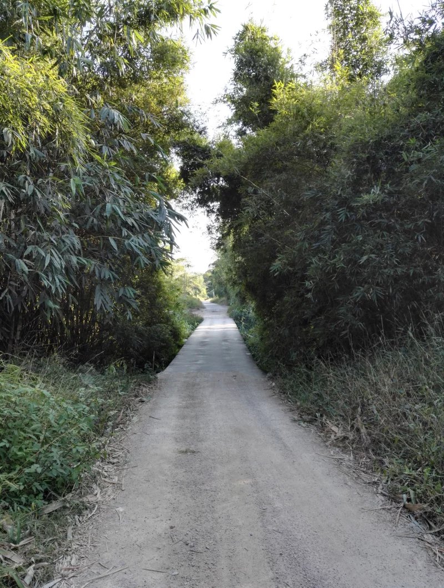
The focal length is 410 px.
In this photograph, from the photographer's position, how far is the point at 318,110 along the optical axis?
5883 mm

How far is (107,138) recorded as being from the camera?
5602mm

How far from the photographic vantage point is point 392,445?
10.9 feet

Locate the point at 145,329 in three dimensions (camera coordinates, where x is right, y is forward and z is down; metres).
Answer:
(-1.56, 8.34, 0.71)

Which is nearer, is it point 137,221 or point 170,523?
point 170,523

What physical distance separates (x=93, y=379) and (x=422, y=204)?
4266 millimetres

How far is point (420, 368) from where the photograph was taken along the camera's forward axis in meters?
3.83

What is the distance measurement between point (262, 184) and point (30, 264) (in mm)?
3906

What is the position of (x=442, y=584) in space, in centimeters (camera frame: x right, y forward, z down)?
(109, 204, 144)

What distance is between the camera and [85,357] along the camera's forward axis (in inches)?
275

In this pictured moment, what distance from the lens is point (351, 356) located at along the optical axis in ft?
17.4

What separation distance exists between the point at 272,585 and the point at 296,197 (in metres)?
4.92

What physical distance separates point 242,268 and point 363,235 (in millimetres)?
3881

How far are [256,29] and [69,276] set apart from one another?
640 cm

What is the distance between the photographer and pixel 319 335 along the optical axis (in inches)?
216

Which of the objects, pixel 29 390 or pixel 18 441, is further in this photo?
pixel 29 390

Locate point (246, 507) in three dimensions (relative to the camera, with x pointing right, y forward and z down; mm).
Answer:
(161, 2752, 1425)

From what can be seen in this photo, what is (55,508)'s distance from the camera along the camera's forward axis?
8.65ft

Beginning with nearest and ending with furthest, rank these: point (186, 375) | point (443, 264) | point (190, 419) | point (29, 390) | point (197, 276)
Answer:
point (29, 390)
point (443, 264)
point (190, 419)
point (186, 375)
point (197, 276)

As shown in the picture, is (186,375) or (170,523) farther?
(186,375)

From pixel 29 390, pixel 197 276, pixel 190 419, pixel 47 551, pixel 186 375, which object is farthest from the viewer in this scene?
pixel 197 276

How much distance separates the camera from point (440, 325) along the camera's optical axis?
13.7ft

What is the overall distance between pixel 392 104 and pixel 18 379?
4718 mm
